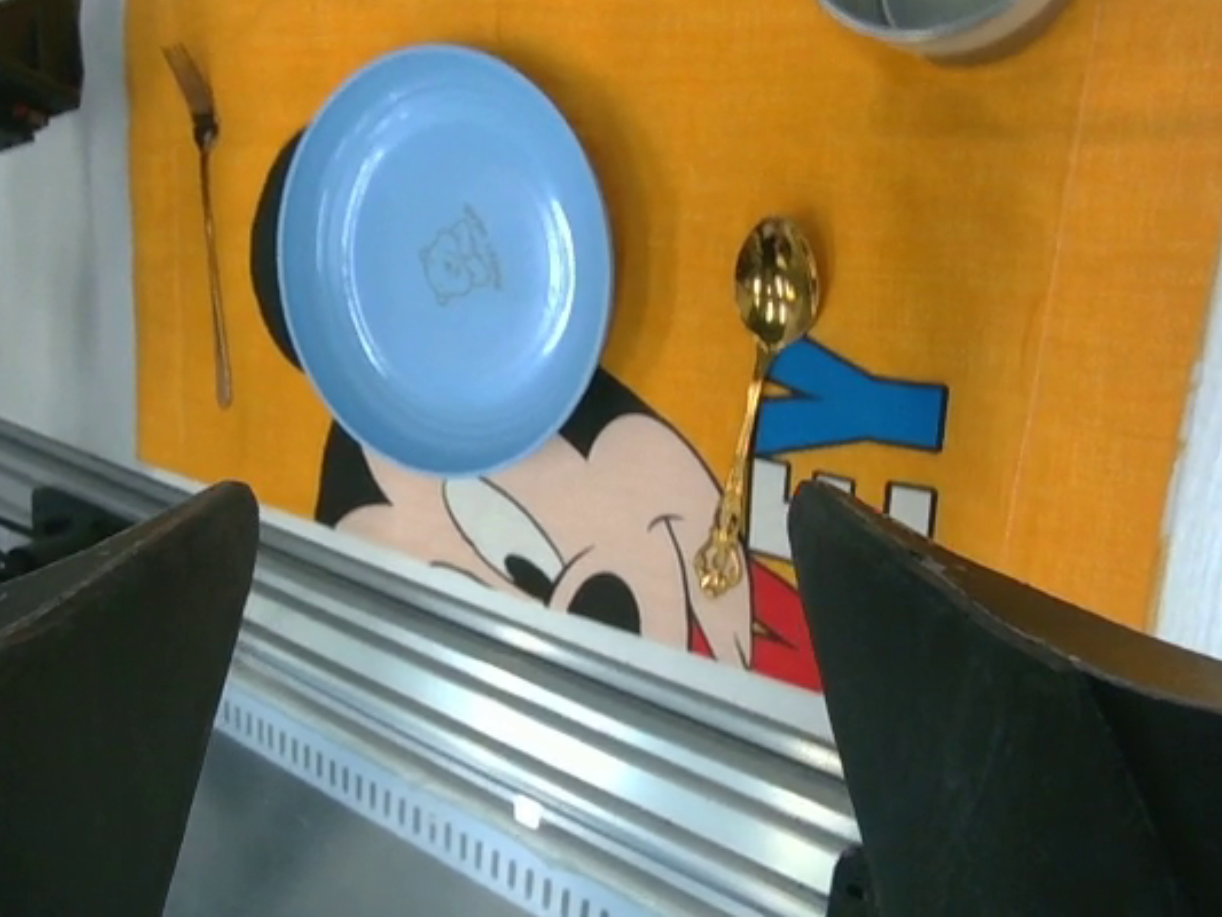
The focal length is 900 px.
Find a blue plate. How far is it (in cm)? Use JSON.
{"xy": [443, 228], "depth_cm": 43.9}
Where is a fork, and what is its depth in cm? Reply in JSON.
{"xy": [193, 85], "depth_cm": 52.5}
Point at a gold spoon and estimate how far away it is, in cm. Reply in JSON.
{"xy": [776, 262], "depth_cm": 33.4}
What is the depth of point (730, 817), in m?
0.401
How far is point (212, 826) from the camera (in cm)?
62.1
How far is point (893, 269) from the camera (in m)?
0.329
